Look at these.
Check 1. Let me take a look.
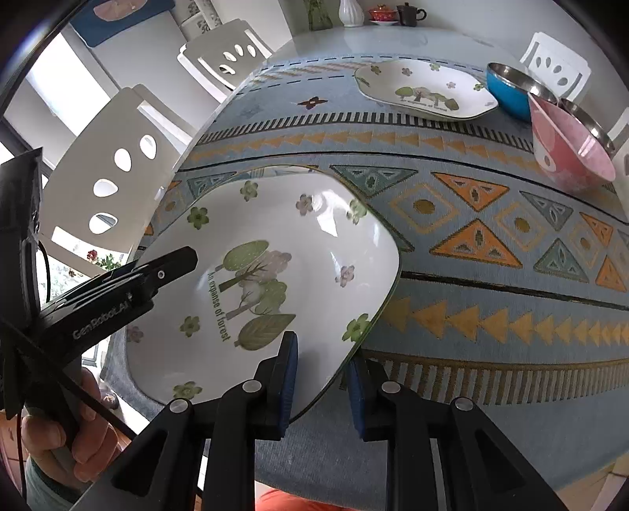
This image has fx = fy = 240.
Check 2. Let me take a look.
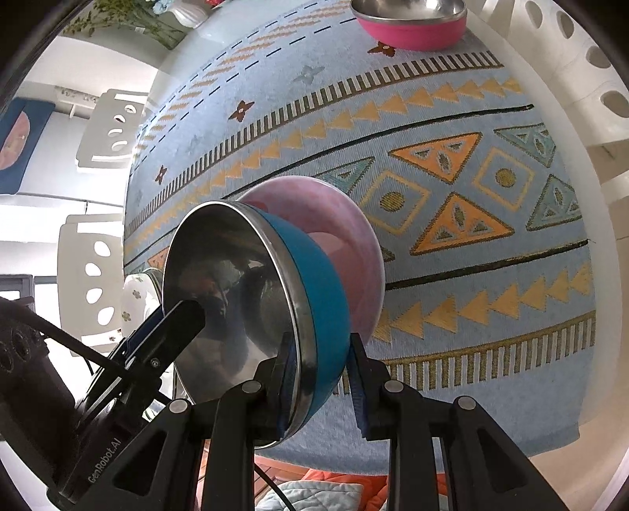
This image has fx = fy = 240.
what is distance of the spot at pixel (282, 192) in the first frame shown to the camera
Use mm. 144 millimetres.
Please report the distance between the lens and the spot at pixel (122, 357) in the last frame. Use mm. 122 millimetres.
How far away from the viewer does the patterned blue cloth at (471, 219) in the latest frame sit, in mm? 151 millimetres.
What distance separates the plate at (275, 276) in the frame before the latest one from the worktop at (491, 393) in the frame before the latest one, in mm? 162 millimetres.
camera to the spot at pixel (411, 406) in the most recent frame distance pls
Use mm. 66 millimetres.
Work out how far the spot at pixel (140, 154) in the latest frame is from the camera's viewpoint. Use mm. 404 millimetres.
